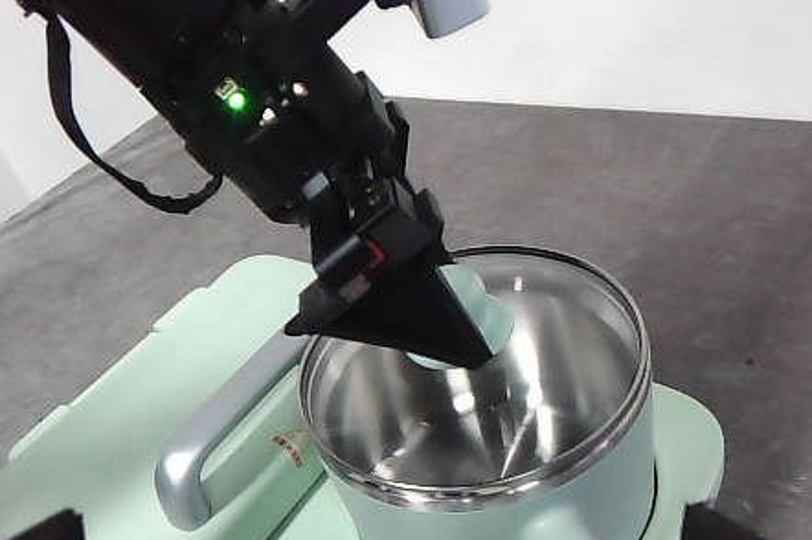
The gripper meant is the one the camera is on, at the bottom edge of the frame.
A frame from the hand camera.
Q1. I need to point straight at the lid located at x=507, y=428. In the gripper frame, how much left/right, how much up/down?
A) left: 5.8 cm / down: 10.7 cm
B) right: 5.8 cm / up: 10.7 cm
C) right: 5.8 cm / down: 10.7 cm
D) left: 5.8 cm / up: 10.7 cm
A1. C)

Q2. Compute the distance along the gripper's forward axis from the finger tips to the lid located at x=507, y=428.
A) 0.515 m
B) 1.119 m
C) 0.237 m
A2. C)

